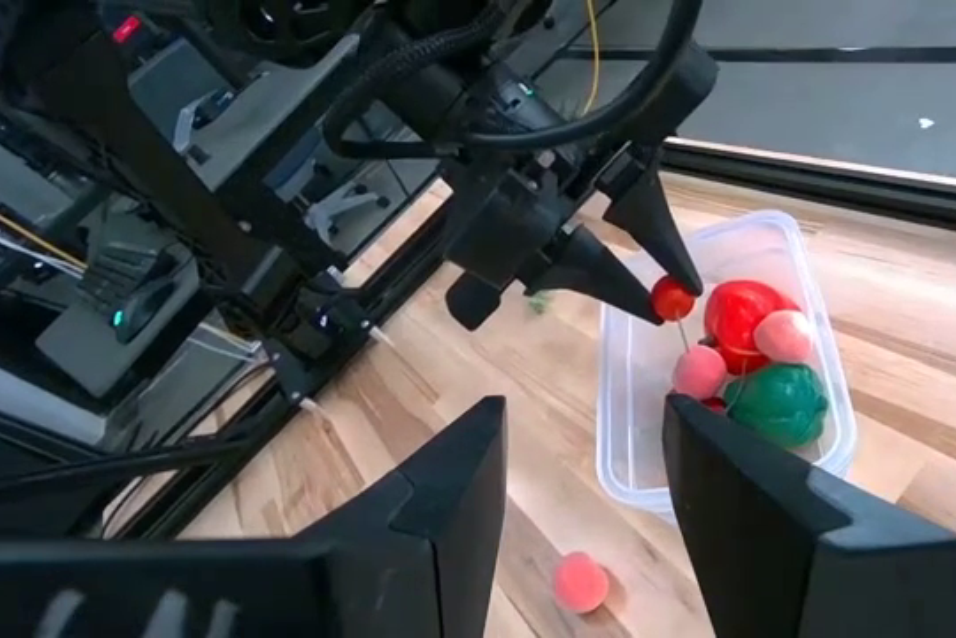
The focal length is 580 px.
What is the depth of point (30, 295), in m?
3.006
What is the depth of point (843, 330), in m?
0.368
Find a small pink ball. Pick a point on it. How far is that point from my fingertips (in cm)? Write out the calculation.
Where the fingertips would meet: at (595, 418), depth ≈ 10.9 cm
Small pink ball: at (785, 342), depth ≈ 31.5 cm
Ahead = object depth − fingertip depth = 31.5 − 10.9 = 20.6 cm
Right of the fingertips ≈ 12.3 cm
Down from the fingertips ≈ -0.6 cm
Straight-line distance = √(ahead² + right² + down²) = √(20.6² + 12.3² + (-0.6)²) = 24.0 cm
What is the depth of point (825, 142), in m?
1.738
